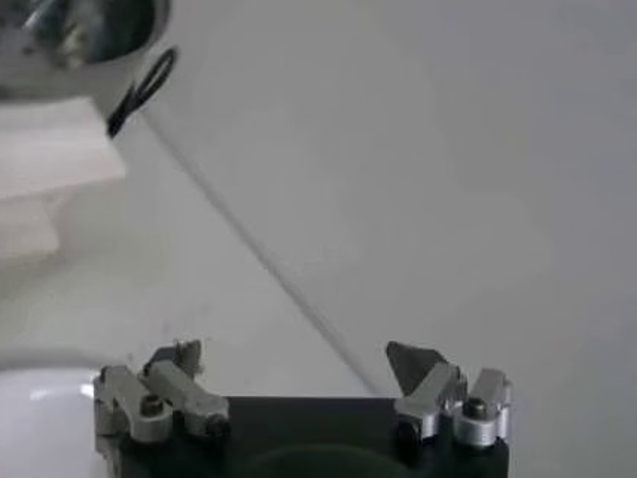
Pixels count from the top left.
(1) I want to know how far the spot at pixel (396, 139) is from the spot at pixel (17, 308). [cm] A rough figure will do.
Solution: ~33 centimeters
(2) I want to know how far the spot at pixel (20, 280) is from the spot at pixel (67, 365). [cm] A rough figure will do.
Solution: ~7 centimeters
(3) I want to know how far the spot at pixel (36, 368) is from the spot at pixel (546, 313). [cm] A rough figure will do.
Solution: ~38 centimeters
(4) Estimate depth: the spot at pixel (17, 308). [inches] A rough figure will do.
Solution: ~13 inches
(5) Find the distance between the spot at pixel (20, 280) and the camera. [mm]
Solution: ~339 millimeters
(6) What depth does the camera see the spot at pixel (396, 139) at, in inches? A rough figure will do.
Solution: ~17 inches
